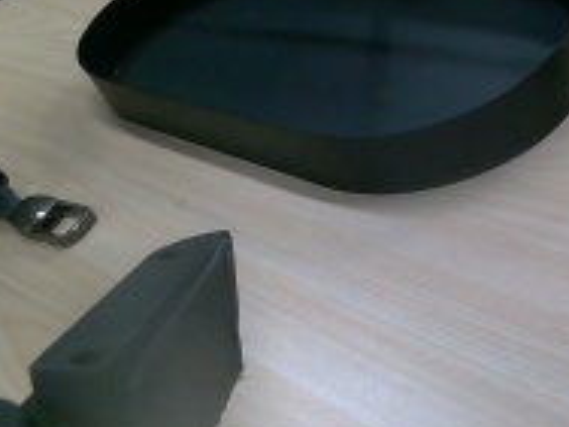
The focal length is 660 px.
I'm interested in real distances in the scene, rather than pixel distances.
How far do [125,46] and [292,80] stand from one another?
14.1 cm

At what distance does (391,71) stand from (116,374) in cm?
26.6

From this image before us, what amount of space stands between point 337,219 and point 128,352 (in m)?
0.188

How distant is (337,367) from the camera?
8.19 inches

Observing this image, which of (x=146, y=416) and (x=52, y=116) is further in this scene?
(x=52, y=116)

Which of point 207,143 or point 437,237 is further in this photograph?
point 207,143

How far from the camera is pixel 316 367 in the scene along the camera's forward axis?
21.1 centimetres

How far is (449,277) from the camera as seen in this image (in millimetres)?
215

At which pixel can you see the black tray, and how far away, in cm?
(446, 137), 23.2 cm

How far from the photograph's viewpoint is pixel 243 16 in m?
0.418

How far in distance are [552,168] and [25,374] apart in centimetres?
20.8

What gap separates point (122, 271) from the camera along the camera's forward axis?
0.934 feet

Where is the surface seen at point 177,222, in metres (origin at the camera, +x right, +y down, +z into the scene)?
(-0.043, 0.004, 0.294)

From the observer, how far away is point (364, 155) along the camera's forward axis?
24.4cm

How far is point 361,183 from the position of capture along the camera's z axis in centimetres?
25.7

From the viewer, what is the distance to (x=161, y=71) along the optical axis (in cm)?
40.6

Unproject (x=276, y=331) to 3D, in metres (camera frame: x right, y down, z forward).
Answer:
(-0.002, 0.040, 0.229)

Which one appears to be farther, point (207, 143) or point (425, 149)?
point (207, 143)
